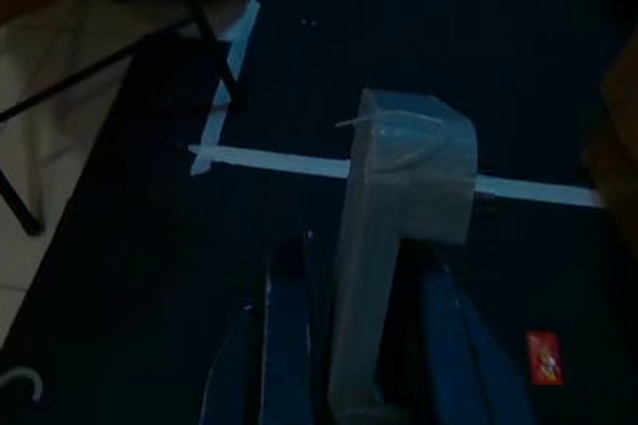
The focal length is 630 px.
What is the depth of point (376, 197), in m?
0.075
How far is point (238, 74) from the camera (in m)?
1.106
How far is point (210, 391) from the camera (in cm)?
7.5
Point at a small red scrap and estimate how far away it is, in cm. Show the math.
Location: (546, 356)
Edges: (541, 331), (548, 383)
Size in the image = sqrt((548 - 541)**2 + (383 - 331)**2) = 52 px
Real size ~ 6.4 cm
Distance = focal length * real size / size in the image = 630 * 6.4 / 52 = 77.5 cm
